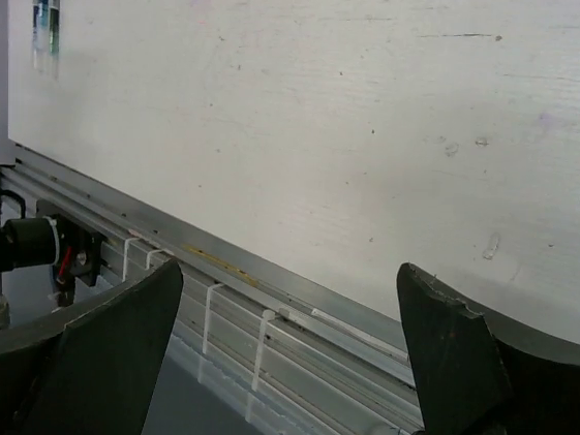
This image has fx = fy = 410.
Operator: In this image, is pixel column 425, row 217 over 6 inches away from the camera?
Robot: yes
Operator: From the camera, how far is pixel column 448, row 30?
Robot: 7.9 inches
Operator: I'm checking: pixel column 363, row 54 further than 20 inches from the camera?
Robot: no
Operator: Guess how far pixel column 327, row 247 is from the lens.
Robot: 10.2 inches
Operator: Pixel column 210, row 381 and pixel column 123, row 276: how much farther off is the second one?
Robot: 4.0 inches
